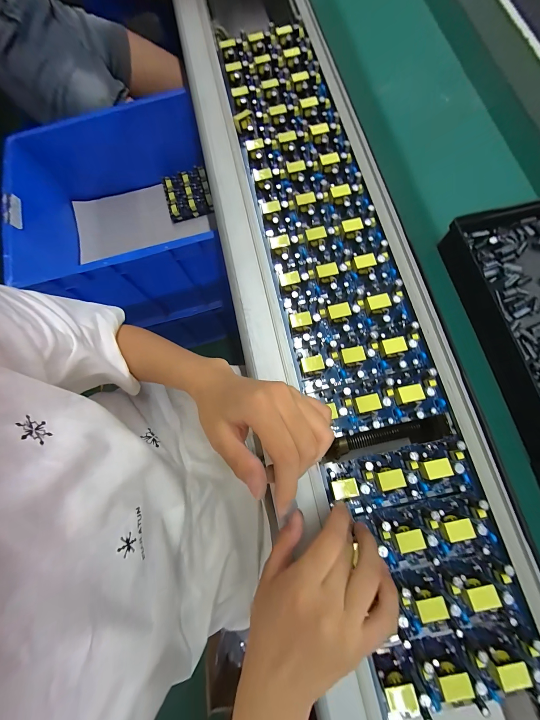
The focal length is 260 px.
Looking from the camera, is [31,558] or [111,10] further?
[111,10]

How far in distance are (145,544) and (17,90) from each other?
3.547 feet

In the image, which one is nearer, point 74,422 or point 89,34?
point 74,422

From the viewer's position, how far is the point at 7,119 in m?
0.956

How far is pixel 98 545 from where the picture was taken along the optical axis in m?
0.194

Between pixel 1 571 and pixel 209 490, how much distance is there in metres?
0.239

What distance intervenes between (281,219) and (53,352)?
0.877 feet

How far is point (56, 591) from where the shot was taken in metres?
0.157

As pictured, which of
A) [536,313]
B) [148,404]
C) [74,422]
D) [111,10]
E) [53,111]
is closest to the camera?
[74,422]

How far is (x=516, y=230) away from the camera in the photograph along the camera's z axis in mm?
275

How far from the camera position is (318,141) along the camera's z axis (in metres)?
0.337

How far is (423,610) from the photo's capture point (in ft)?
0.686

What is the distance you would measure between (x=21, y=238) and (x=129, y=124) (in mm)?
408

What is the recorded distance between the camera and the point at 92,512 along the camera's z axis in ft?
0.644

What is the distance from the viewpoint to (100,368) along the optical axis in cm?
26.1

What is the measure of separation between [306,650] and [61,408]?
246 mm

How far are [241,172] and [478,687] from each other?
534mm

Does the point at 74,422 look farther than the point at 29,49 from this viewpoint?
No

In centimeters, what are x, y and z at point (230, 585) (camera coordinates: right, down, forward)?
(-5.0, 28.4, 33.2)

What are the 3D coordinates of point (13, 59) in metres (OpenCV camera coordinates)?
(-0.595, -0.696, 0.611)

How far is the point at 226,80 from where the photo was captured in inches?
14.98

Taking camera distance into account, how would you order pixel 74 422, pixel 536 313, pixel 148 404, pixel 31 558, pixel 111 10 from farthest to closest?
pixel 111 10 → pixel 148 404 → pixel 536 313 → pixel 74 422 → pixel 31 558

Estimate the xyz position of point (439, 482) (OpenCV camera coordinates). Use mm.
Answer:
(157, 114, 244)
